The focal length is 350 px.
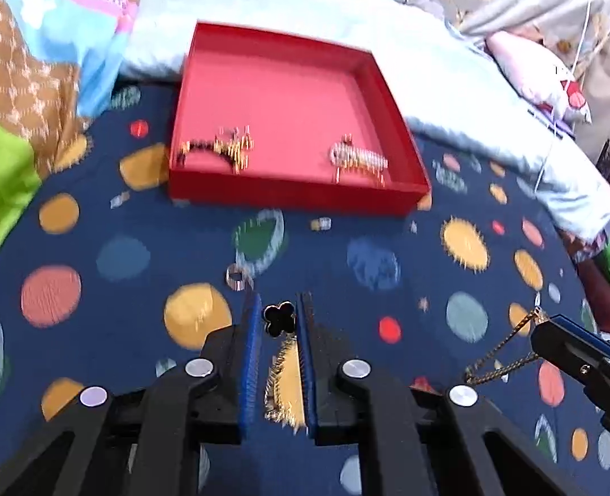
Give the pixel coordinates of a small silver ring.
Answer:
[239,276]

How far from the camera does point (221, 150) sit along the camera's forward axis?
31.8 cm

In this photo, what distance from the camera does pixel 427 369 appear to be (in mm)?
253

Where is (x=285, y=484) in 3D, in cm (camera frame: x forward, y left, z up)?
(17.5, 0.8, -14.4)

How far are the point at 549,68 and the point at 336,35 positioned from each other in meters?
0.82

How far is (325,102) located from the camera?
0.41 meters

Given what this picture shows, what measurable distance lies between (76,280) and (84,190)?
9.3 cm

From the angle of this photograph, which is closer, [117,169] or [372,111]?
[117,169]

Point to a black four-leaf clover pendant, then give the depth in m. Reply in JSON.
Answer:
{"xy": [278, 317], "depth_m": 0.122}

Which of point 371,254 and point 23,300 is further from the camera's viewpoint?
point 371,254

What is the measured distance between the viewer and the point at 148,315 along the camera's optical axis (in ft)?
0.70

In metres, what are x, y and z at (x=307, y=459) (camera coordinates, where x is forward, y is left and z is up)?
(0.189, -0.004, -0.133)

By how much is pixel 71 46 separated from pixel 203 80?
168 millimetres

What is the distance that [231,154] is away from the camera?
32.1 cm

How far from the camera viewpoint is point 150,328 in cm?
20.9

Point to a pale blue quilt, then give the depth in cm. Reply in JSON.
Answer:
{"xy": [464, 70], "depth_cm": 80.3}

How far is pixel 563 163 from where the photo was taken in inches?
24.13

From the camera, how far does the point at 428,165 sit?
1.447ft

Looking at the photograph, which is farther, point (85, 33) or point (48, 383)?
point (85, 33)

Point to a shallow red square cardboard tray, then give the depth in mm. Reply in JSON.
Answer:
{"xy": [297, 198], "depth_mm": 298}

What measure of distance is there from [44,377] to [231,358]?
170 mm
